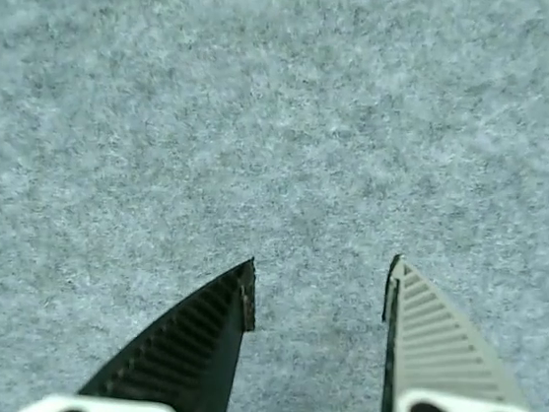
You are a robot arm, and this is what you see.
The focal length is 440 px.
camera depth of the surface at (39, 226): 6 inches
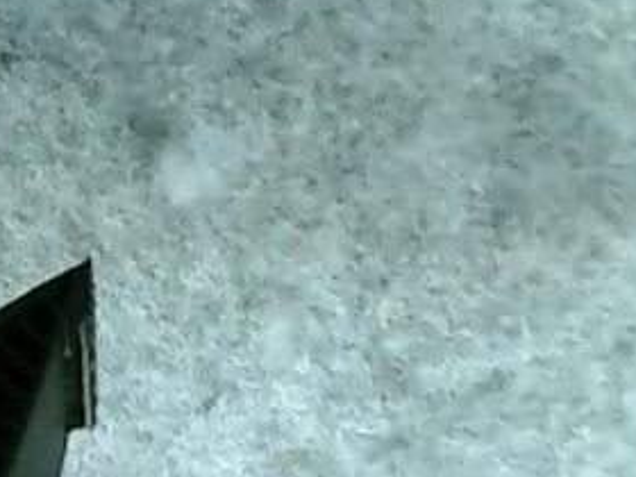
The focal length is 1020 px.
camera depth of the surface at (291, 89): 5 inches
